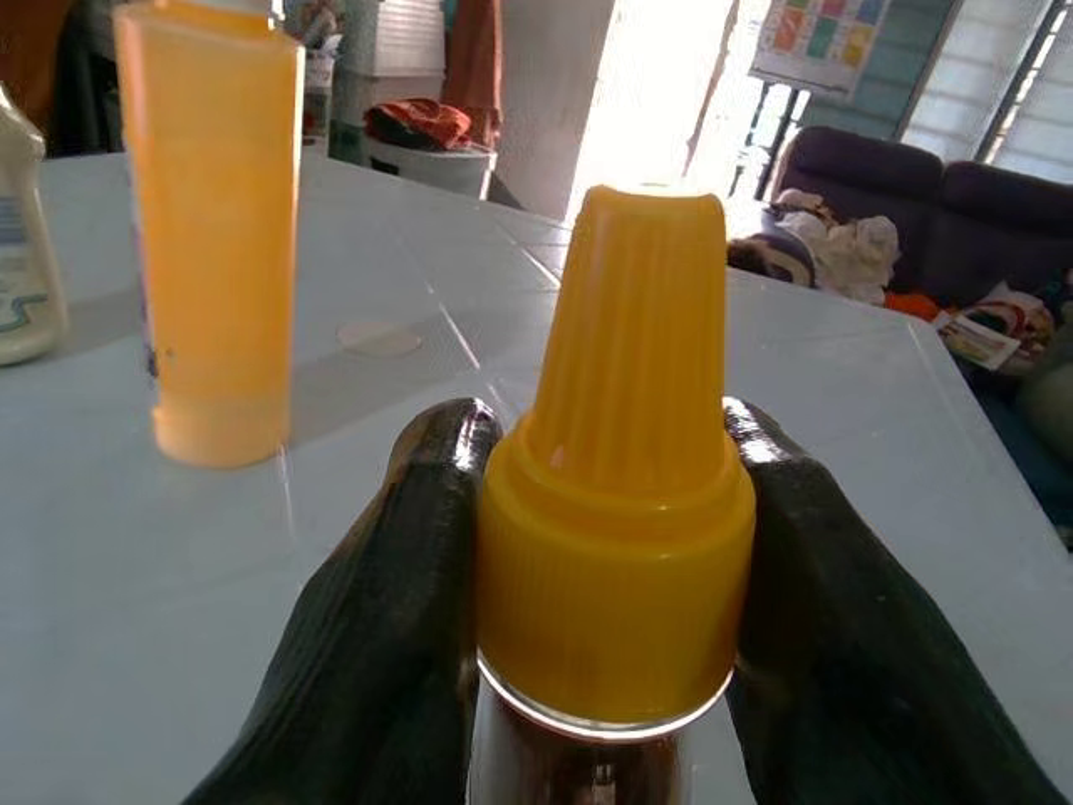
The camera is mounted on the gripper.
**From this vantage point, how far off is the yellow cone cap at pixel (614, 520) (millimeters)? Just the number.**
62

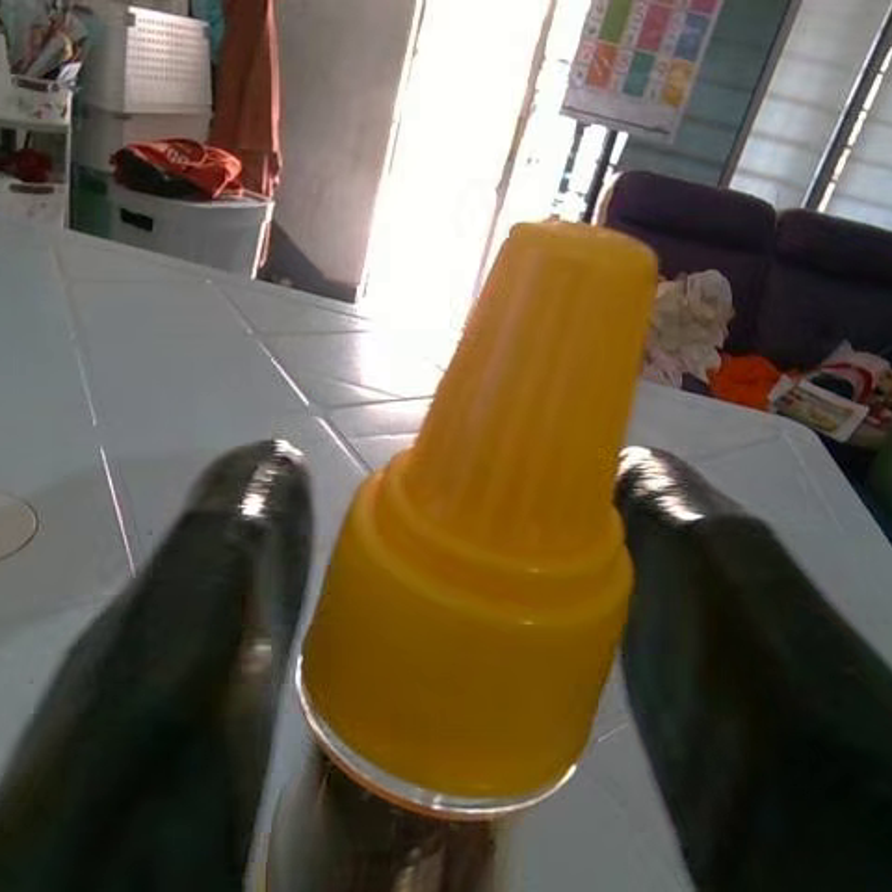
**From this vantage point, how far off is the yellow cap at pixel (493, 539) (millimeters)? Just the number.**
65

